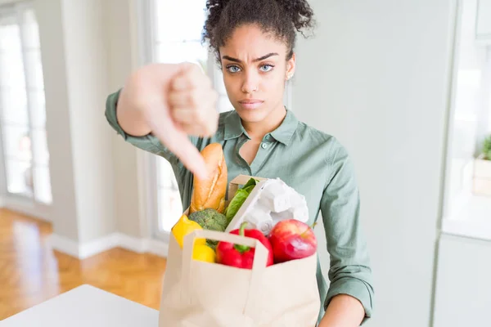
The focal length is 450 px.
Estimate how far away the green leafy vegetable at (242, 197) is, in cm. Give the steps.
Edge pixels: (257, 180), (227, 224)
True size ≈ 9.4 cm
Size in pixels = √((257 - 227)² + (224 - 180)²) = 53 px
Depth = focal length × true size / size in pixels = 450 × 9.4 / 53 = 79.8 cm
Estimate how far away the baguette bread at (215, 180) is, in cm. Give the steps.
Edge pixels: (216, 142), (206, 208)
True size ≈ 12.4 cm
Size in pixels = √((216 - 206)² + (208 - 142)²) = 67 px
Depth = focal length × true size / size in pixels = 450 × 12.4 / 67 = 83.3 cm
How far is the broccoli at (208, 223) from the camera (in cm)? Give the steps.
Edge pixels: (189, 213), (215, 249)
True size ≈ 7.3 cm
Size in pixels = √((215 - 189)² + (249 - 213)²) = 44 px
Depth = focal length × true size / size in pixels = 450 × 7.3 / 44 = 74.7 cm
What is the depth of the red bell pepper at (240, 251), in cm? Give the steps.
Edge pixels: (215, 249), (272, 249)
True size ≈ 7.8 cm
Size in pixels = 272 - 215 = 57 px
Depth = focal length × true size / size in pixels = 450 × 7.8 / 57 = 61.6 cm
